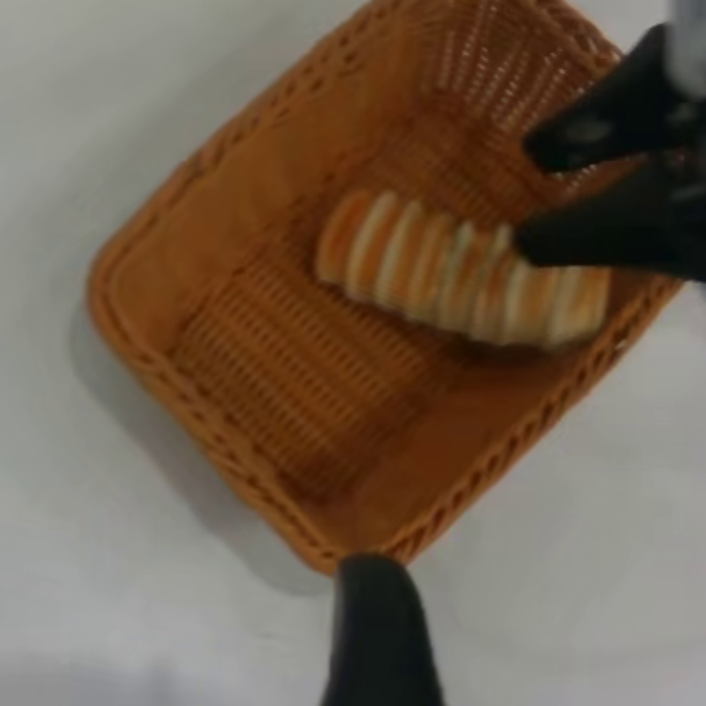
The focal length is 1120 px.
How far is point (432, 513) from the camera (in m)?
0.494
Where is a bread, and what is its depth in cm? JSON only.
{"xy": [452, 275], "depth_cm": 57.1}
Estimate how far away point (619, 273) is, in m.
0.556
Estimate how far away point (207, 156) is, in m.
0.540
